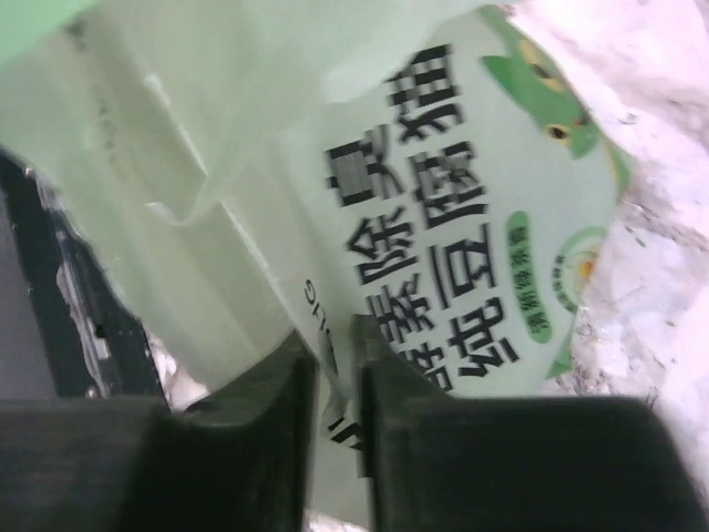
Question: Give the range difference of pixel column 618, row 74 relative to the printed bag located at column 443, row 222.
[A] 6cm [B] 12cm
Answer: B

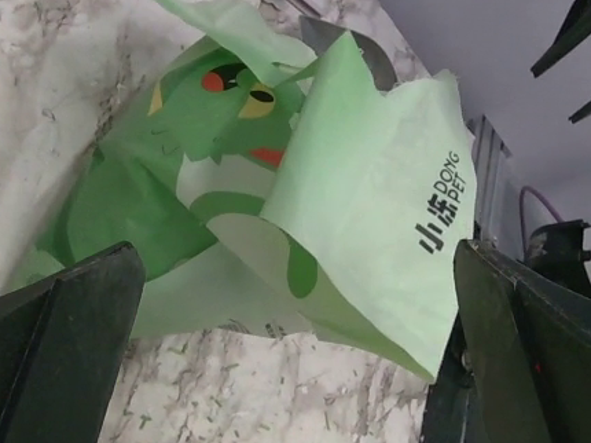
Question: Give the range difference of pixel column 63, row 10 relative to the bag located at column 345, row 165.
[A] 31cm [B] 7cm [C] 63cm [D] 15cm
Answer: D

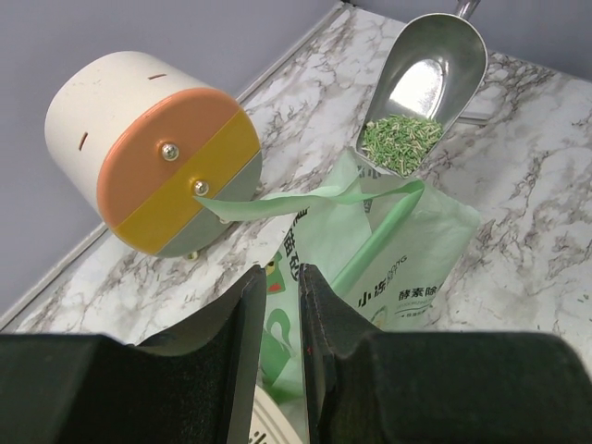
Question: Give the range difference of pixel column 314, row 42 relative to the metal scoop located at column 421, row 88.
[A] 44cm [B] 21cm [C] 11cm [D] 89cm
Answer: A

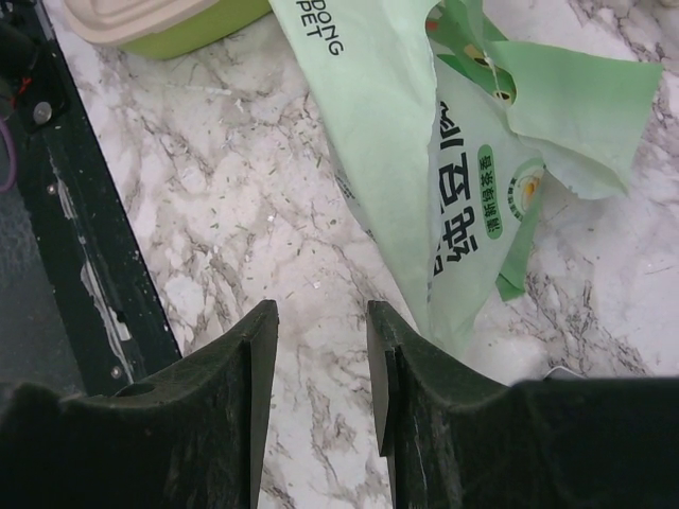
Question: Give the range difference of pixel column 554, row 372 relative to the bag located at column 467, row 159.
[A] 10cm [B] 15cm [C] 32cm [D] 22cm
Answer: A

